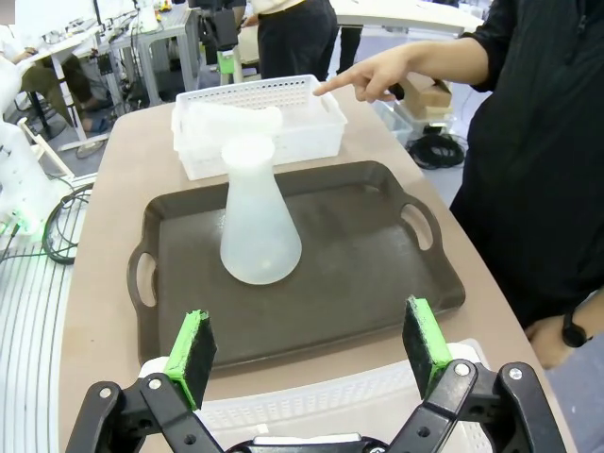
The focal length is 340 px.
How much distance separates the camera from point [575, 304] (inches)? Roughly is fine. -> 16 in.
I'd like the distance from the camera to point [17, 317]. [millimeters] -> It's about 519 mm away.
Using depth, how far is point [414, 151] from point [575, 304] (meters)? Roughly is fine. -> approx 1.78 m
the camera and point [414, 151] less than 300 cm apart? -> yes
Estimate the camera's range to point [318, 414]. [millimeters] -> Approximately 322 mm.
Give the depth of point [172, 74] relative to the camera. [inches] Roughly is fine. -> Approximately 99 in.
